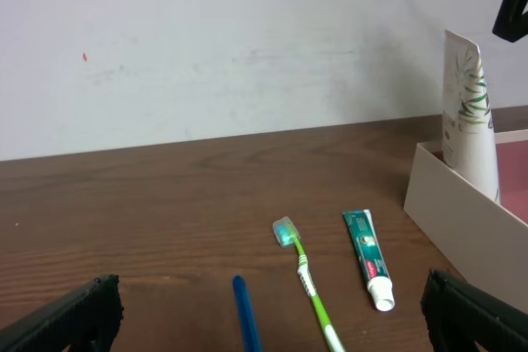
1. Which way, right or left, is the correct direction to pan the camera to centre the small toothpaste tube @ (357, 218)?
Right
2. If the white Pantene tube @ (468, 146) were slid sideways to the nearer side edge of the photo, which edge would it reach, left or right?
Right
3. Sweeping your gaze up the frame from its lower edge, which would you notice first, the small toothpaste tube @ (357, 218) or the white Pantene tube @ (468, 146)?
The small toothpaste tube
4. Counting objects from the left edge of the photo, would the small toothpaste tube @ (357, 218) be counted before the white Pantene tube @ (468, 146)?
Yes
